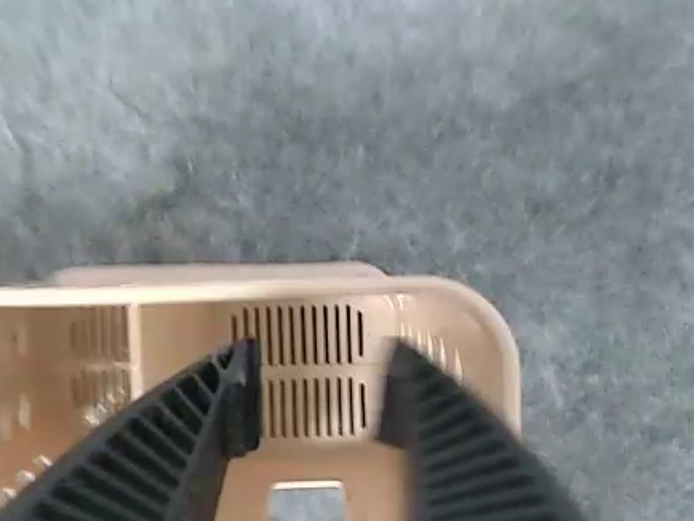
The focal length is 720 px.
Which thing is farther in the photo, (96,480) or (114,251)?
(114,251)

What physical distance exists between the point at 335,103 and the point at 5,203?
0.460 ft

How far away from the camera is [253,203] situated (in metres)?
0.289

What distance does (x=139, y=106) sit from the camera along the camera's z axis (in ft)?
0.939

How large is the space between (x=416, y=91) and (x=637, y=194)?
0.094 meters

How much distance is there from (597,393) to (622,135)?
0.331 feet

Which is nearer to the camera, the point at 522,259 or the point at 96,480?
the point at 96,480

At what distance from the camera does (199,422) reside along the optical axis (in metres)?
0.114

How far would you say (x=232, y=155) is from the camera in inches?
11.35

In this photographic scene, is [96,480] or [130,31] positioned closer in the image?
[96,480]

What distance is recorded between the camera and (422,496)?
0.096 m

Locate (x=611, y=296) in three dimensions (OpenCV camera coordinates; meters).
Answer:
(0.102, 0.014, 0.293)

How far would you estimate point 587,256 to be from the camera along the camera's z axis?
0.292 metres

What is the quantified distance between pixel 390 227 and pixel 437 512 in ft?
0.665

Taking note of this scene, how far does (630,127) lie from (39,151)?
235 mm

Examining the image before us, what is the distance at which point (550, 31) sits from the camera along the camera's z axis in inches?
11.40

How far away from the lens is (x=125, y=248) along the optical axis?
28.8cm

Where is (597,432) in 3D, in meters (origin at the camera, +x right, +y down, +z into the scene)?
(0.097, 0.067, 0.295)

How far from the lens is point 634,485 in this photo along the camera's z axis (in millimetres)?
296

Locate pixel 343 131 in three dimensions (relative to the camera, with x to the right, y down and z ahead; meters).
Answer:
(-0.002, -0.051, 0.289)
